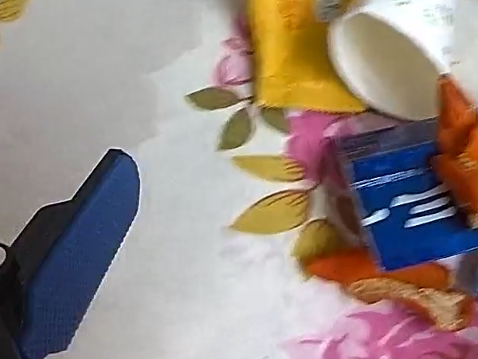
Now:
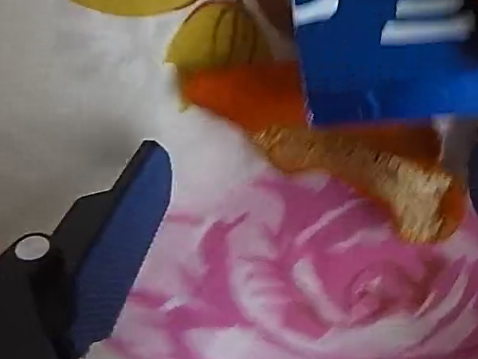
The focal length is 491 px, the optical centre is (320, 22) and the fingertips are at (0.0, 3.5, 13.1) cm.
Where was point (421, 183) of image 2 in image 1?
[446, 301]
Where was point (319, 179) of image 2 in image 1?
[388, 306]
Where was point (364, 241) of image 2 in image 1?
[419, 338]
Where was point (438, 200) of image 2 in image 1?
[458, 308]
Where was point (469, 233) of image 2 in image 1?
out of view
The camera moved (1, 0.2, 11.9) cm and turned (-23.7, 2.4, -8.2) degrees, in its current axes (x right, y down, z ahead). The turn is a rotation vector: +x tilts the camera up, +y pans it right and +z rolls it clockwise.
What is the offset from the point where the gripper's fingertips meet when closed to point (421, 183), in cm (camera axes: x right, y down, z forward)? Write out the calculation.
Same point in image 1: (446, 301)
Lens distortion: too large to triangulate
Estimated depth ≈ 13.6 cm
Right of the camera ≈ 2.9 cm
Down from the camera ≈ 4.7 cm
Offset = (right, down, depth) − fingertips = (2.9, 4.7, 13.6) − (0.0, 3.5, 13.1) = (2.9, 1.2, 0.5) cm
Is that point where the fingertips would close? maybe
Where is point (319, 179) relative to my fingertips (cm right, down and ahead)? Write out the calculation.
Same point in image 1: (388, 306)
Lens distortion: too large to triangulate
Estimated depth ≈ 13.9 cm
Right of the camera ≈ 0.0 cm
Down from the camera ≈ 4.6 cm
Offset = (right, down, depth) − fingertips = (0.0, 4.6, 13.9) − (0.0, 3.5, 13.1) = (0.0, 1.1, 0.8) cm
Is that point where the fingertips would close? maybe
